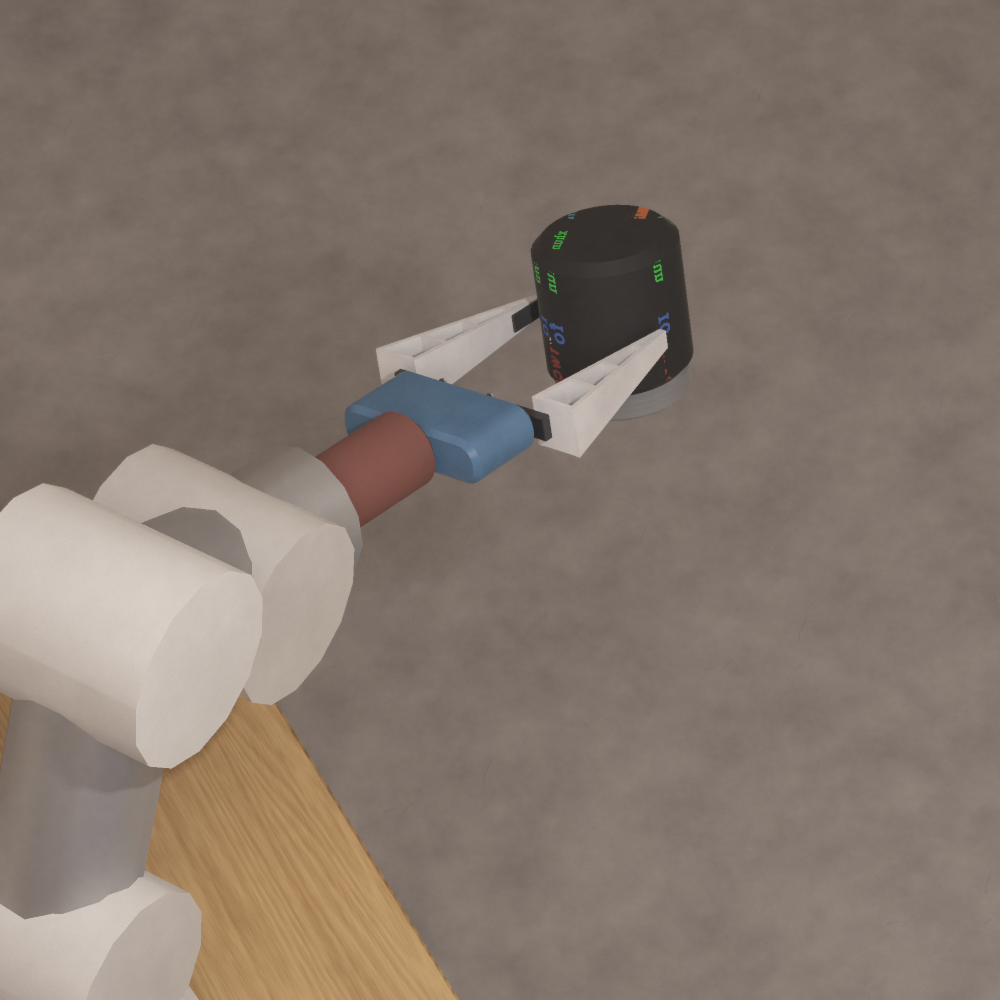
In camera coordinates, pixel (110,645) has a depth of 1.76 m.
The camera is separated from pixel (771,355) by 3.42 m.
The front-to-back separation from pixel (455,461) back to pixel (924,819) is 1.04 m.
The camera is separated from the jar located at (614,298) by 2.12 m.
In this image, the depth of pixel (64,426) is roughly 3.42 m.
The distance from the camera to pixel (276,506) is 1.95 m.
